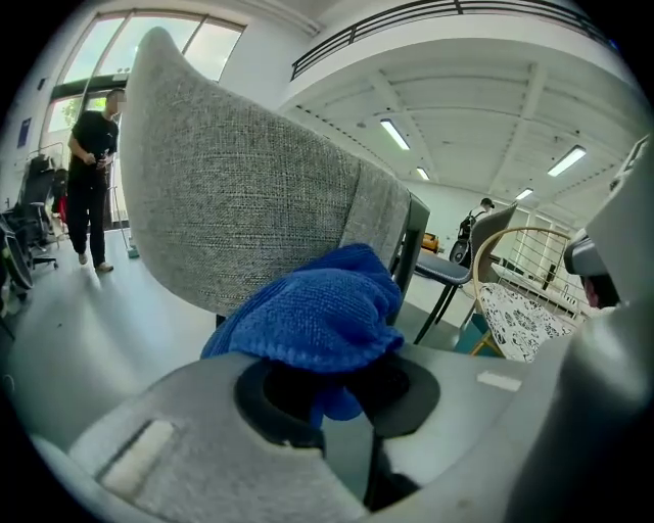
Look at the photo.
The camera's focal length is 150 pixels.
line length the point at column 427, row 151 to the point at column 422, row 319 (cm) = 405.1
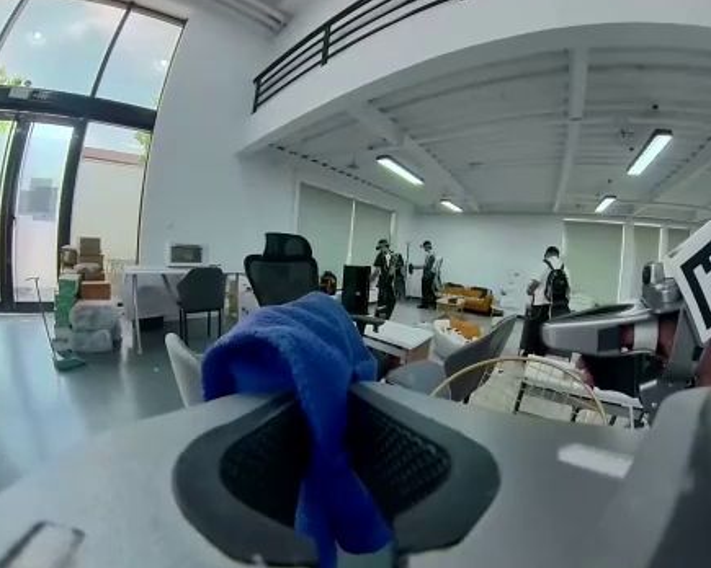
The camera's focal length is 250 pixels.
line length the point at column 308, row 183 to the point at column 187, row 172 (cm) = 197.9
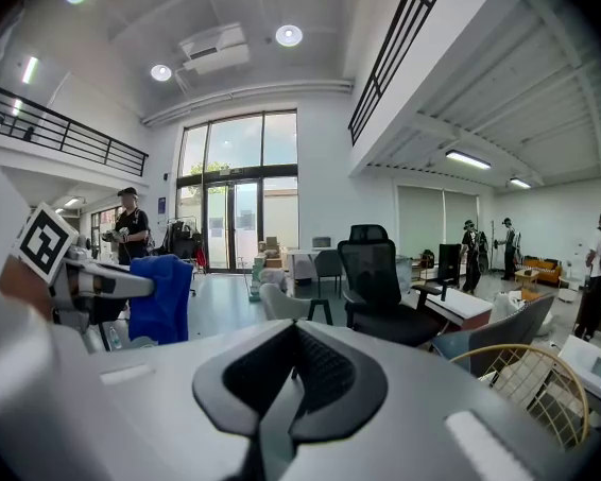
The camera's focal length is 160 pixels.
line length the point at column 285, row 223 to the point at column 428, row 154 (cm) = 335.5
